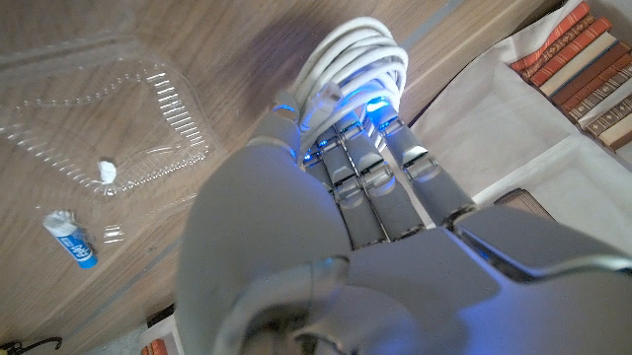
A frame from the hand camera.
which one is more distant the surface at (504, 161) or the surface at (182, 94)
the surface at (504, 161)
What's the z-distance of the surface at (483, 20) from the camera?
30.4 centimeters
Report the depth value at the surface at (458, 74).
39.9 centimeters
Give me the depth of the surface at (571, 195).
33.2 centimeters
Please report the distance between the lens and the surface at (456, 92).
40.5 centimeters
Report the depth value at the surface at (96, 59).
13.8 centimeters
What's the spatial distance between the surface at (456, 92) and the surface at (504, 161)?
13.9 centimeters
